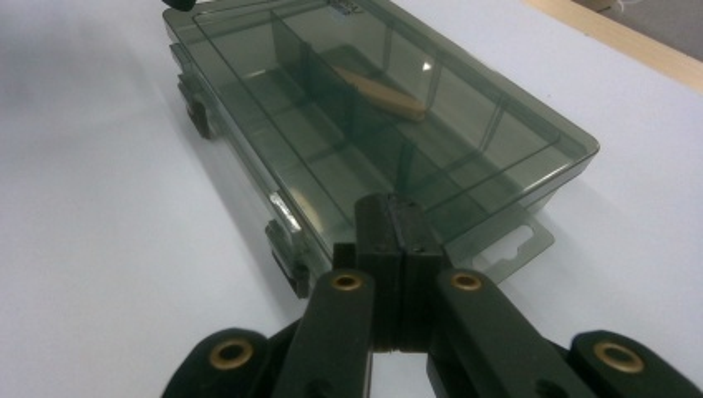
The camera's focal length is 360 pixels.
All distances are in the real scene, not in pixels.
The distance from pixel (x=262, y=33) to pixel (x=48, y=350) is 205 mm.
Pixel (x=269, y=17) has a depth from the camera of 234 mm.
From the viewpoint of this photo, pixel (x=48, y=350) is 144 mm away.
Of pixel (x=494, y=78) and pixel (x=262, y=33), the one nearer the lens is pixel (x=494, y=78).
From the viewpoint of this photo, pixel (x=40, y=299) is 156 mm away.
